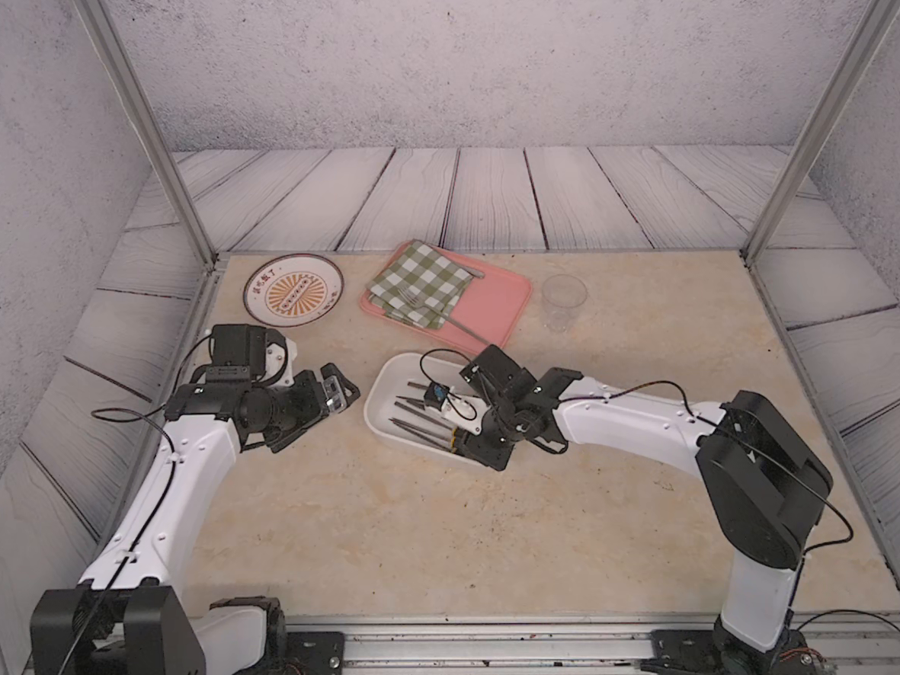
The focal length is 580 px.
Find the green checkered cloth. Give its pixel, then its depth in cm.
(421, 285), 115.7 cm
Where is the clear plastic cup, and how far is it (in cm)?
(561, 294), 111.8 cm
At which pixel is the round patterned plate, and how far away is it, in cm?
(285, 289), 117.4 cm
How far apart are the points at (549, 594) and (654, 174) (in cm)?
78.0
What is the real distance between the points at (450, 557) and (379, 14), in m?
0.830
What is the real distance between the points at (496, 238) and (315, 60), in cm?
51.1
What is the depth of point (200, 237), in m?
1.214
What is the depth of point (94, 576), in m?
0.420
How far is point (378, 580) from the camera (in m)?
0.822
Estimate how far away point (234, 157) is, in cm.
108.9
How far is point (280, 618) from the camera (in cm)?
68.0
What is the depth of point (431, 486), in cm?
90.9
